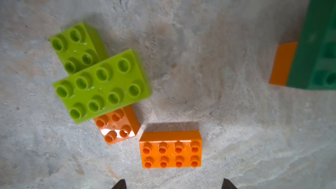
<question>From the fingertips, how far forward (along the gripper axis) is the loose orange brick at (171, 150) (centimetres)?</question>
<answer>That'd be 3.7 cm.</answer>
